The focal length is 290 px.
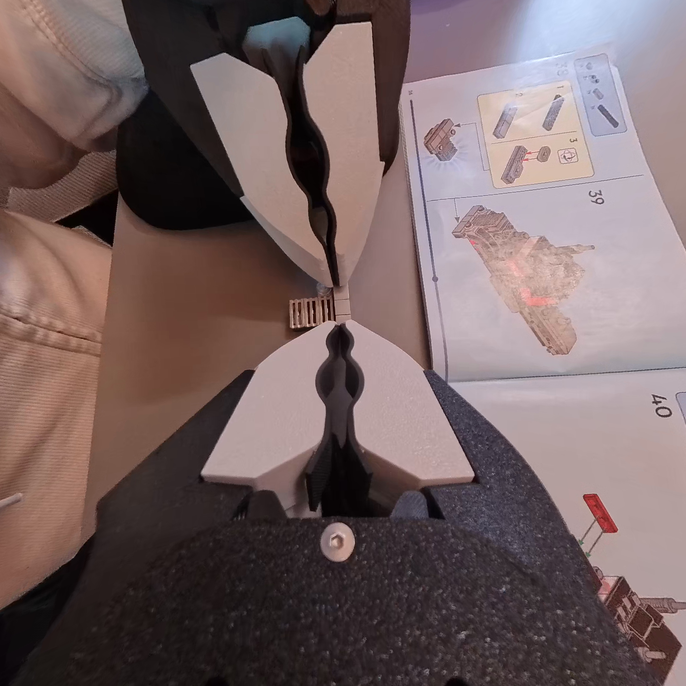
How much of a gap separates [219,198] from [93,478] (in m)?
0.175

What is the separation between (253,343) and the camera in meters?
0.165

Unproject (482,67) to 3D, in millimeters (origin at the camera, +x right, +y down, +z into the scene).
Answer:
(90, -178, 186)

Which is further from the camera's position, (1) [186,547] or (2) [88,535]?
(2) [88,535]

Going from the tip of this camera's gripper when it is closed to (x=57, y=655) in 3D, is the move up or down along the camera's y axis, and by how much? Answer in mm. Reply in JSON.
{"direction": "down", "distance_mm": 53}

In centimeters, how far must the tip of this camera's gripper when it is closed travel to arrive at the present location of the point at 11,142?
25.6

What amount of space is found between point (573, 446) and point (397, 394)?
106mm

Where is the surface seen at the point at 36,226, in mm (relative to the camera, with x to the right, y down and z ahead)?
(-209, -80, 197)

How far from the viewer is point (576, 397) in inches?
5.38

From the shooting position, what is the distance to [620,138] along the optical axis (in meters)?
0.163

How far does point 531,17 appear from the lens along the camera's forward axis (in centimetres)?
18.9

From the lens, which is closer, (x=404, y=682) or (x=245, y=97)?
(x=404, y=682)

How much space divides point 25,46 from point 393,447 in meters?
0.269

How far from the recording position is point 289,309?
0.155 meters

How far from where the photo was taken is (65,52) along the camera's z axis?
15.6 centimetres

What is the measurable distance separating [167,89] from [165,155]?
100 millimetres

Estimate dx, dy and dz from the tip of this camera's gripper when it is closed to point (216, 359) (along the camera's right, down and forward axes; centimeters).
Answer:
(-7.1, 1.8, 2.1)

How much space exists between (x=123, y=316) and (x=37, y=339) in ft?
0.136

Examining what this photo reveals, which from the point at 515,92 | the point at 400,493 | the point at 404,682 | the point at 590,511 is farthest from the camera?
the point at 515,92

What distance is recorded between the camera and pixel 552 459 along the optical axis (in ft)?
0.435

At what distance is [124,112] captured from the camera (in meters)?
0.190

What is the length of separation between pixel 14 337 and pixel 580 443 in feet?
0.887

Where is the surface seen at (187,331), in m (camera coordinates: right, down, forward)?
(-0.093, -0.007, 0.172)

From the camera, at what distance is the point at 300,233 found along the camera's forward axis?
12.5cm

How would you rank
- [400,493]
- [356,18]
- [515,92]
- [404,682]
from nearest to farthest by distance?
[404,682], [400,493], [356,18], [515,92]

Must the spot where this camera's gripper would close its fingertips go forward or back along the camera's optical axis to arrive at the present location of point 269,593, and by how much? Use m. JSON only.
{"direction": "back", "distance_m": 0.101}

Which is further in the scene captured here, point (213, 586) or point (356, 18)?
point (356, 18)
